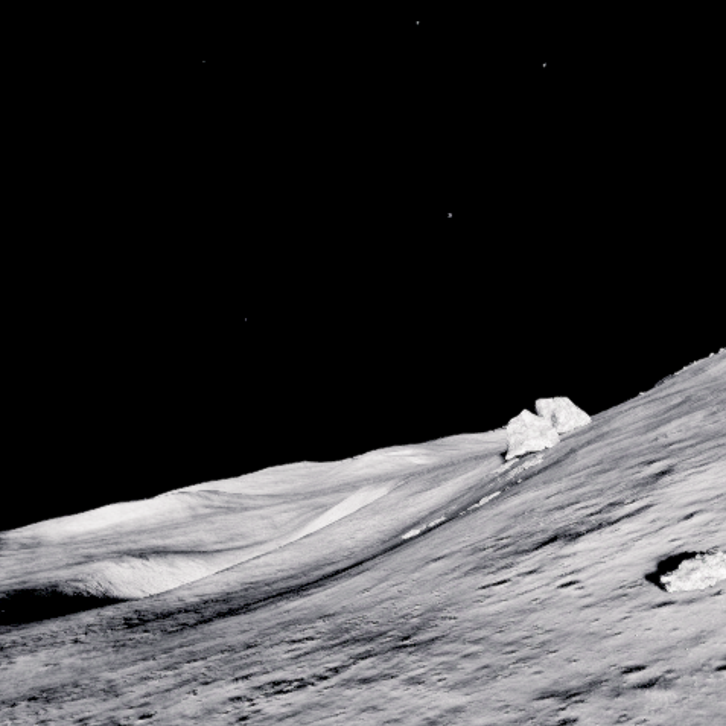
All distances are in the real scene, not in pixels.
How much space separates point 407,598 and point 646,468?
15.6 metres

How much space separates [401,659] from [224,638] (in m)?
17.0

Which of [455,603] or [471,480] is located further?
[471,480]

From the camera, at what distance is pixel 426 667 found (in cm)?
1405

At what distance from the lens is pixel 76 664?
1372 inches

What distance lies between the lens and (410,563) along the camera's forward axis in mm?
27676

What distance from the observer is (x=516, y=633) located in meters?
13.9

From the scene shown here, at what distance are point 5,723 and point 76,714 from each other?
5146 mm

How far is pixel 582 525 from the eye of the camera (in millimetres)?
21121

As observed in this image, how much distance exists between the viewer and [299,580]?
160 feet

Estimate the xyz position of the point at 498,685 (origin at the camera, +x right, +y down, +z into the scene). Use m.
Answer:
(3.55, 8.47, 11.56)

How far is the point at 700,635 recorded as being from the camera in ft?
33.8

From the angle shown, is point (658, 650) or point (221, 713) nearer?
point (658, 650)

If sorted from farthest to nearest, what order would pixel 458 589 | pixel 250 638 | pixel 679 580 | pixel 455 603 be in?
pixel 250 638 → pixel 458 589 → pixel 455 603 → pixel 679 580

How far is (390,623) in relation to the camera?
1911 cm

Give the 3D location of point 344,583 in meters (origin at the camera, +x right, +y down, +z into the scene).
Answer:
(-1.07, 14.50, 30.29)

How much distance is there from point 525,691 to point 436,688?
2.84 meters

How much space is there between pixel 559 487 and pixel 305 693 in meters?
20.5

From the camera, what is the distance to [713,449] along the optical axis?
955 inches

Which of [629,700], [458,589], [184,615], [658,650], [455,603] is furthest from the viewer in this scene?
[184,615]

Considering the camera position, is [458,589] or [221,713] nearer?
[221,713]

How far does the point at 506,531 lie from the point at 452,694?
14437 millimetres

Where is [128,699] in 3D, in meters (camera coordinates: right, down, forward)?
(-10.59, 15.51, 21.66)
